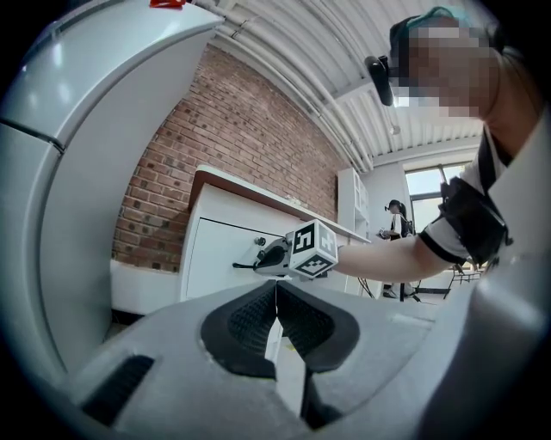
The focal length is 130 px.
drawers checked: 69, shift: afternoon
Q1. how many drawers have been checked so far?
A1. 69 drawers

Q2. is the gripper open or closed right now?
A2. closed, or nearly so

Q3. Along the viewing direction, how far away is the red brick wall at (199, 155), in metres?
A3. Roughly 0.74 m.

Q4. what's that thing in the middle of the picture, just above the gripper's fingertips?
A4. it's a white cube with black square marker patterns on its faces.

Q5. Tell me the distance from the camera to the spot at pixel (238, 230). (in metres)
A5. Roughly 0.32 m.

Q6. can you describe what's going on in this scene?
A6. a fisheye view looks out past a gripper with black fingers in a bright room with a brick wall and a white ceiling. on the right, a person with a blurred face and some gear on their head and arm is reaching toward a white cabinet. another person is in the background near a window.

